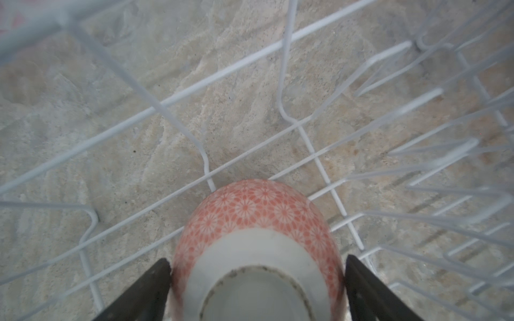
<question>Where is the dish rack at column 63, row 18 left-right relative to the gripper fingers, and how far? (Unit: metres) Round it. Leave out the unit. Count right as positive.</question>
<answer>-0.06</answer>
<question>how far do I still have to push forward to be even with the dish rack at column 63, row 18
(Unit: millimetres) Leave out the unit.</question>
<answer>7</answer>
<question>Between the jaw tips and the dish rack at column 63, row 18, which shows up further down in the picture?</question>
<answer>the jaw tips</answer>
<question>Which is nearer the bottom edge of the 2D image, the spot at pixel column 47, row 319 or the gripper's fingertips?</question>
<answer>the spot at pixel column 47, row 319</answer>
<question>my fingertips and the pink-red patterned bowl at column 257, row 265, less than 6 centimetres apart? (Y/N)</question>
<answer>Y</answer>
